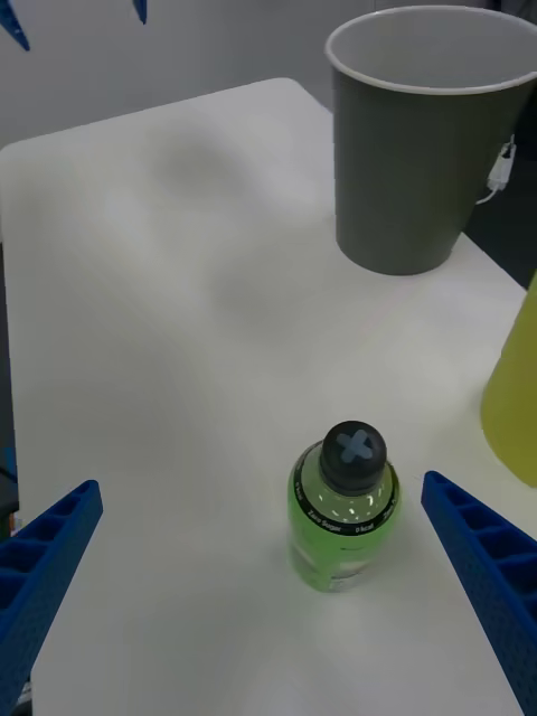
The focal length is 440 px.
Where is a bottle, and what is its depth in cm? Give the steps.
Location: (344, 515)
Edges: (288, 506), (396, 506)
Size in pixels = 396 - 288 = 108 px
Physical size ≈ 5.7 cm
Distance = focal length * physical size / size in pixels = 440 * 5.7 / 108 = 23.2 cm
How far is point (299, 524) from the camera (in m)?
0.238
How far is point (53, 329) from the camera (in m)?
0.531
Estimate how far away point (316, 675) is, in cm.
31.8
